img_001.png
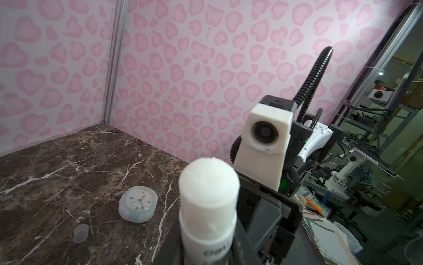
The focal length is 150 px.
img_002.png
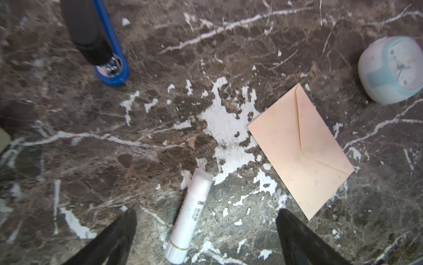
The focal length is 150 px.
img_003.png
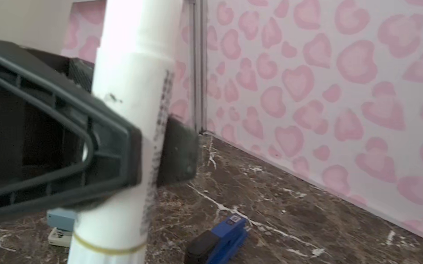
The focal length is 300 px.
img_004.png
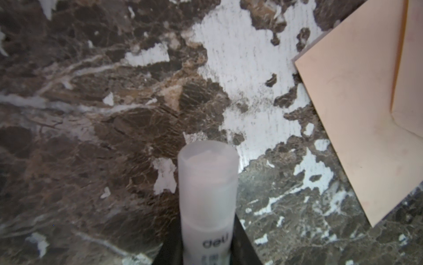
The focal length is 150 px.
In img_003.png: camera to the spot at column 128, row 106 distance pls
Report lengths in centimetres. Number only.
8.3
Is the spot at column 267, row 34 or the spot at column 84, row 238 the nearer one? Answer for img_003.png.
spot at column 84, row 238
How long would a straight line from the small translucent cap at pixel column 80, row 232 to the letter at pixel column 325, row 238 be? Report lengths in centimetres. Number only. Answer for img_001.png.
84.6
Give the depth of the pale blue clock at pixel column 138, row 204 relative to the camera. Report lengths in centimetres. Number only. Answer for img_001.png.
42.3
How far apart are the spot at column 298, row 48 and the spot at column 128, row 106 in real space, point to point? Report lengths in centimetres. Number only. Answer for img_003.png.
65.0
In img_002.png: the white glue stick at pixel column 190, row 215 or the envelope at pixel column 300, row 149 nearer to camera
white glue stick
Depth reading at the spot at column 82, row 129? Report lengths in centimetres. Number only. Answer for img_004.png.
8.3
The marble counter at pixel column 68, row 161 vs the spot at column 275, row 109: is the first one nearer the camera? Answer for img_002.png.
Yes
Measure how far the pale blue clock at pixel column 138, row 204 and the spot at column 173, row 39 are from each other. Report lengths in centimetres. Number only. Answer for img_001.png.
62.3
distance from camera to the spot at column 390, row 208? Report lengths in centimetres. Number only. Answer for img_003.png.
63.9
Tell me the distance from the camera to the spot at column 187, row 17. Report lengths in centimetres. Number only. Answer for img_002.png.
21.5
